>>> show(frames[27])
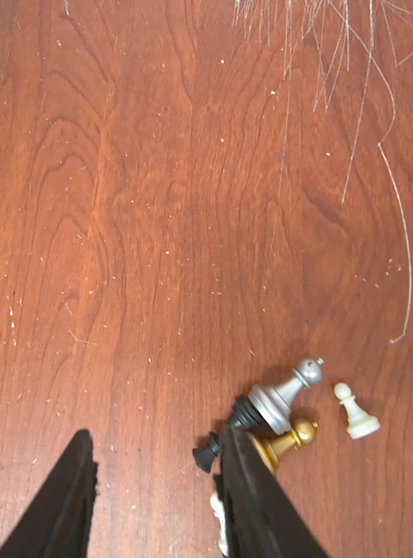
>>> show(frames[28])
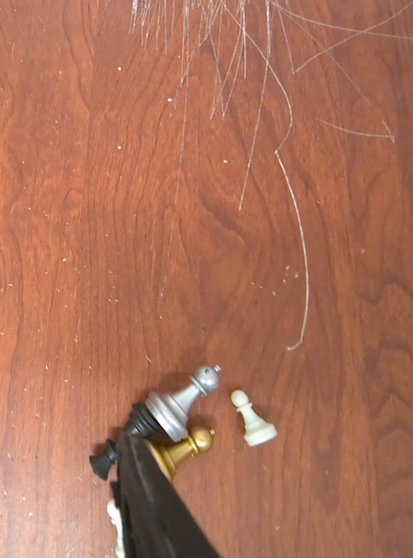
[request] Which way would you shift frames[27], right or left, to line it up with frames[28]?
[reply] left
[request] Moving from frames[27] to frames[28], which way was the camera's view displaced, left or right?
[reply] right
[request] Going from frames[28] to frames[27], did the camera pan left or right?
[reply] left
